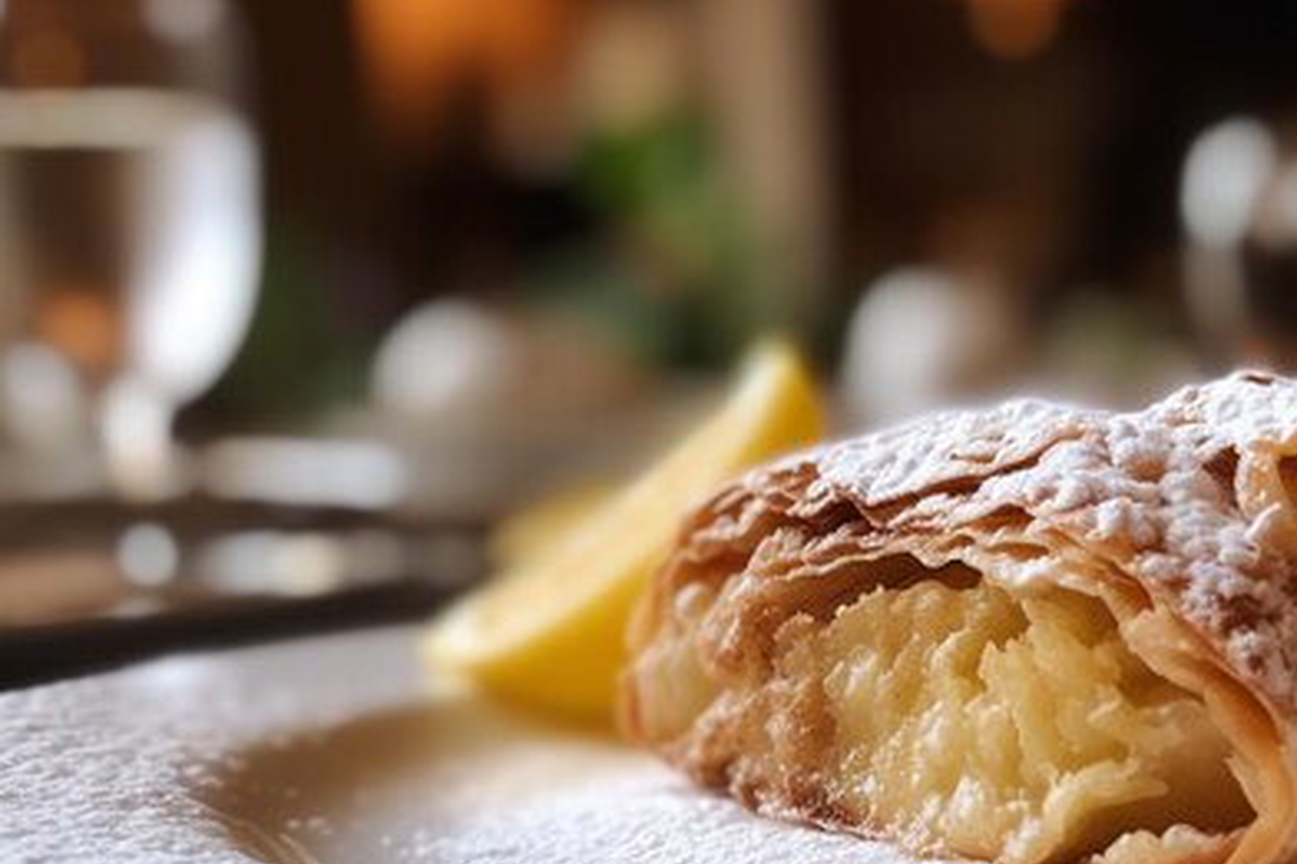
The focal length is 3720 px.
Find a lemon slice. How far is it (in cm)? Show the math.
Location: (613, 557)
Opposite edges: (478, 690), (805, 369)
Size in pixels = √((805 − 478)² + (690 − 369)²) = 458 px
Actual size ≈ 6.3 cm
Distance = focal length × actual size ÷ size in pixels = 3720 × 6.3 ÷ 458 = 51.2 cm
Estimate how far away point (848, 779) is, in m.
0.433
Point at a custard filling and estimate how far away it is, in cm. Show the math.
Location: (1014, 729)
Opposite edges: (775, 650), (1252, 816)
Size in pixels = √((1252 − 775)² + (816 − 650)²) = 505 px
Actual size ≈ 5.5 cm
Distance = focal length × actual size ÷ size in pixels = 3720 × 5.5 ÷ 505 = 40.5 cm
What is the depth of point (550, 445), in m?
0.776
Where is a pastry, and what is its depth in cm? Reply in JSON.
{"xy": [1116, 643], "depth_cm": 40.2}
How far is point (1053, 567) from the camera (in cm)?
39.9
